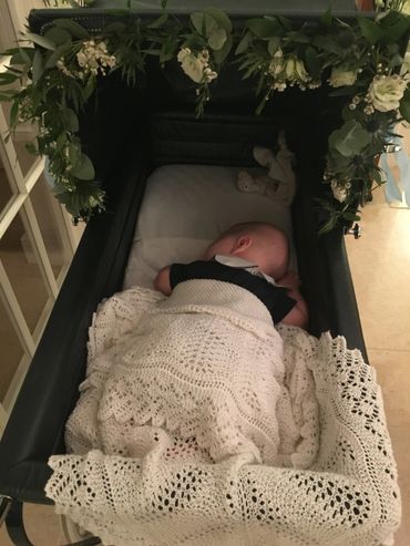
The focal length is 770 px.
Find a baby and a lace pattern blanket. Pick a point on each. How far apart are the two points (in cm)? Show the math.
Baby: pixel (247, 269), depth ≈ 129.8 cm
Lace pattern blanket: pixel (219, 461), depth ≈ 103.7 cm
Difference across the image ≈ 26.3 cm
Depth difference = 129.8 - 103.7 = 26.1 cm
Total distance = sqrt(difference across the image^2 + depth difference^2) = sqrt(26.3^2 + 26.1^2) = 37.1 cm
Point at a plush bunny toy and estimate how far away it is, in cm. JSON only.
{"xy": [274, 175], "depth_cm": 151.9}
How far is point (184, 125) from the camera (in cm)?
154.2
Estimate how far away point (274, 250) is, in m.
1.379
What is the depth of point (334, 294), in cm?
119.4
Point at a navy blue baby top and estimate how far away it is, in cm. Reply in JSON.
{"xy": [237, 278], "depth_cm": 126.5}
